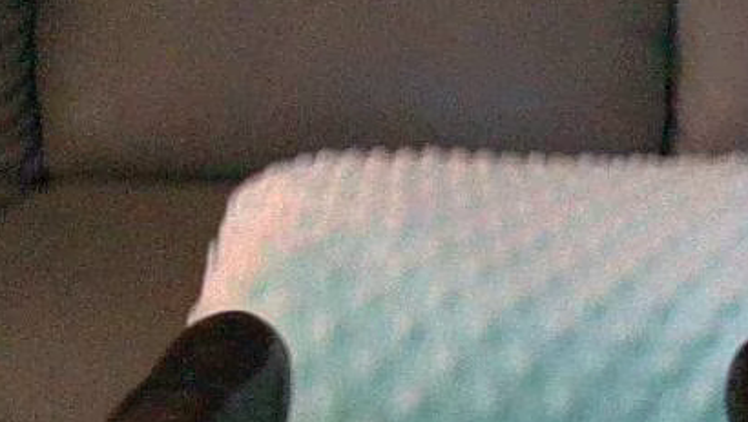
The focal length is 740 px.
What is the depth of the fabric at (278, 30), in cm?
61.6
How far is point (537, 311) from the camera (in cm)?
27.8
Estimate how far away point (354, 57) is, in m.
0.581
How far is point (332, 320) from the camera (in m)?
0.266
